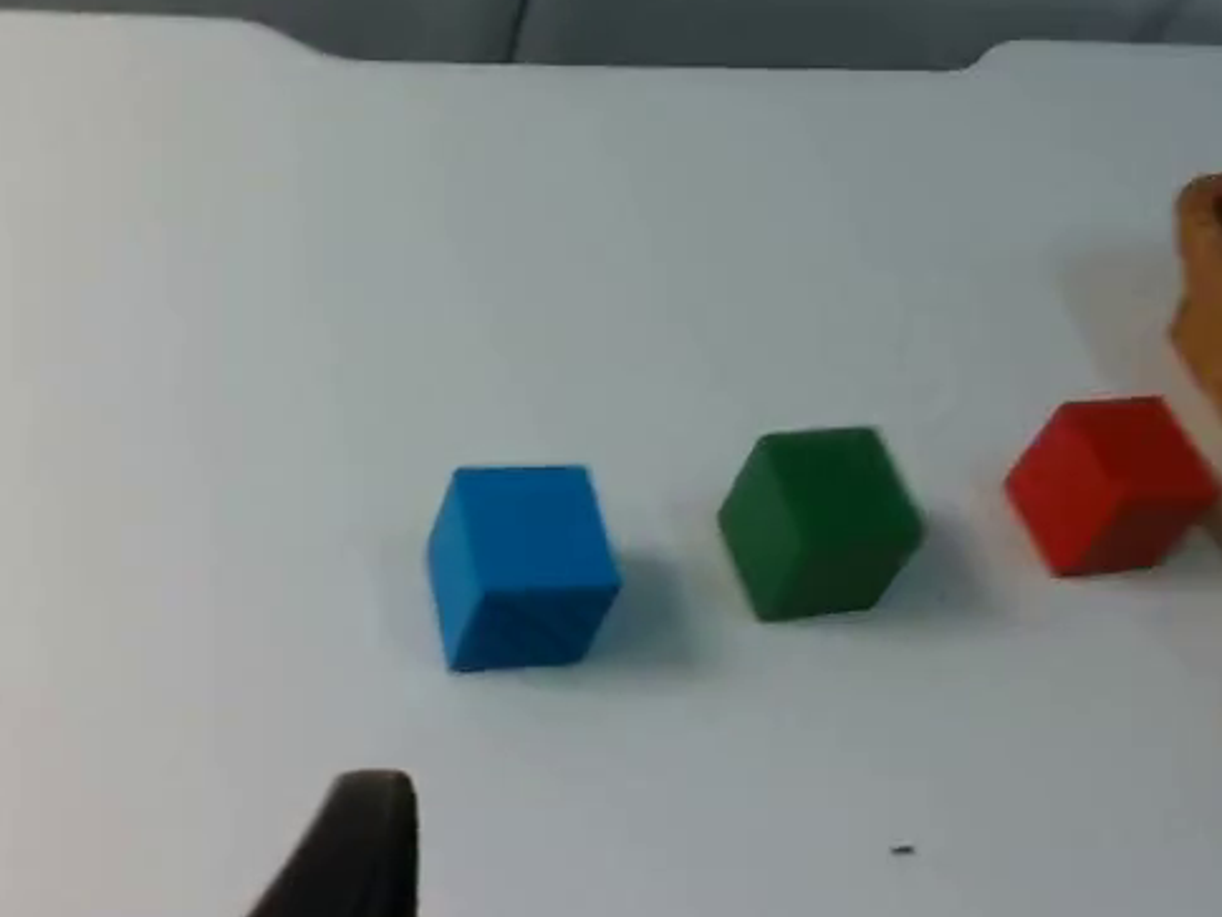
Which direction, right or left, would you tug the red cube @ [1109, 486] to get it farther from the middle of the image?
right

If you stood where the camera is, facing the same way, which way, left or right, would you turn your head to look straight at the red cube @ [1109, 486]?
right

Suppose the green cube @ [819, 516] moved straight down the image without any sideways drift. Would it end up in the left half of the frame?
no

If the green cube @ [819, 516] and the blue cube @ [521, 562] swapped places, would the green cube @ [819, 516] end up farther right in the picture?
no

